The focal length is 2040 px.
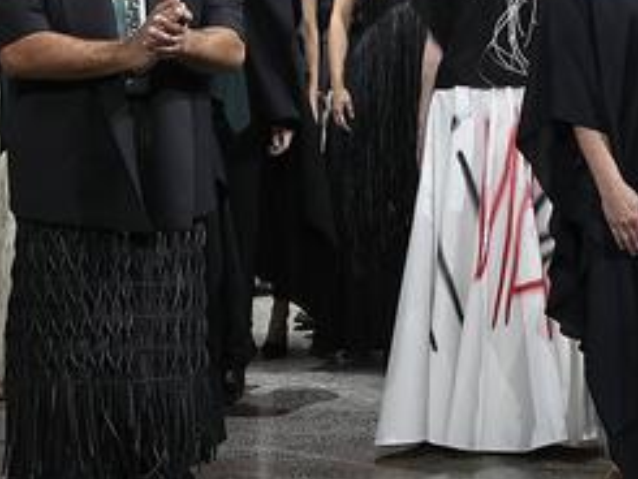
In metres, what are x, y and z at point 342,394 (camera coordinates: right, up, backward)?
(0.07, -0.50, -6.57)

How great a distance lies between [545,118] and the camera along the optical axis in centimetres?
407

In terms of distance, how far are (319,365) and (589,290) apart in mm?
3346

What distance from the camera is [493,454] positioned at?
537 centimetres

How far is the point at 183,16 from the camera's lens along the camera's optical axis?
12.3 ft

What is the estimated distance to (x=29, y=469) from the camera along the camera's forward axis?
3.97 meters

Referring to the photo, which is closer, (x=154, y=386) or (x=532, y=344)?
(x=154, y=386)

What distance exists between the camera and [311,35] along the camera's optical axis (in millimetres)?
7210

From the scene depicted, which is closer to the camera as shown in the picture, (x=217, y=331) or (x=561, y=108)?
(x=561, y=108)

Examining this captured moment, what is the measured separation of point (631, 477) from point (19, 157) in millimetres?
1339

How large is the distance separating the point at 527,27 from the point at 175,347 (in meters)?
1.79

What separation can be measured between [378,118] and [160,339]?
3.07 meters

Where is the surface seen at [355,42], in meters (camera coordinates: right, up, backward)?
(0.13, 0.68, -7.09)

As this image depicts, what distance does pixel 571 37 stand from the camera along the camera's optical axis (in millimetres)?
4029

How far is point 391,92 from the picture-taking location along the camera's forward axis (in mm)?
6928

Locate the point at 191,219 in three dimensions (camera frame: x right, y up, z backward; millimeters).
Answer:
(-249, 38, -3989)

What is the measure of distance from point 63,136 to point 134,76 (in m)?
0.18

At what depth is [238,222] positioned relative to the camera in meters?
5.60

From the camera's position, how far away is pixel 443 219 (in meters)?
5.41

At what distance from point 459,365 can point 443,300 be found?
0.58 ft

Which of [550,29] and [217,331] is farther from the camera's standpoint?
[217,331]
